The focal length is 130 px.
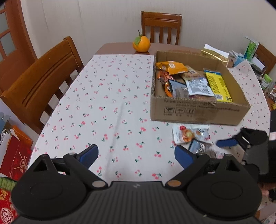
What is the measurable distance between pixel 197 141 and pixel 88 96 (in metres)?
0.310

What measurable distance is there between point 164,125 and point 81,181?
244mm

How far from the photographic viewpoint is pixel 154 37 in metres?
1.072

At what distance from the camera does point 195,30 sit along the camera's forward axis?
0.974 meters

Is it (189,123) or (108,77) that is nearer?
(189,123)

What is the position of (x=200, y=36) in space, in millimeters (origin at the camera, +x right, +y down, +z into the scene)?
(657, -815, 999)

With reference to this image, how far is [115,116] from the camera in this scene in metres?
0.304

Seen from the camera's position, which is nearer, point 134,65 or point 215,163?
point 215,163

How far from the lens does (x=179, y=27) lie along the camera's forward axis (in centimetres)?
93.3

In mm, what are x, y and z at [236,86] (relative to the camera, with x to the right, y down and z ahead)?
(282, -84, 274)

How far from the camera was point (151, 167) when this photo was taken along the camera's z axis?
0.748 ft

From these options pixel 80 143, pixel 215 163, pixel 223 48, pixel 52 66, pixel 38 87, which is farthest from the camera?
pixel 223 48

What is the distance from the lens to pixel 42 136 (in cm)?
26.8

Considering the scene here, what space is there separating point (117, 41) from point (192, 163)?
140.3cm

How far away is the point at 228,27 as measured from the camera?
2.679 feet

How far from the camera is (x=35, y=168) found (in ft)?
0.210

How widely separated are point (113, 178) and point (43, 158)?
0.538 feet
